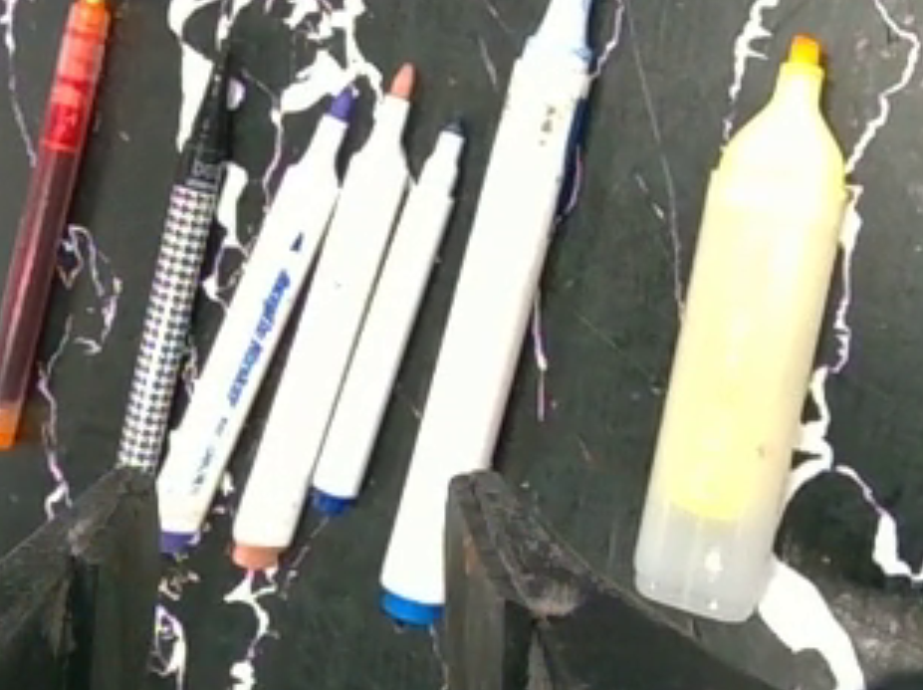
Operator: In this image, is the yellow highlighter narrower than 6 cm?
[A] Yes
[B] No
Robot: A
Operator: Guess the length of the yellow highlighter.
[A] 49 cm
[B] 23 cm
[C] 10 cm
Robot: C
Operator: What's the z-distance of the yellow highlighter from the camera?
[A] 48 cm
[B] 10 cm
[C] 22 cm
Robot: C
Operator: Estimate the real-world distance between the thin red pen at (40, 213) and the checked pen at (174, 276).
[A] 4 cm
[B] 7 cm
[C] 3 cm
Robot: A
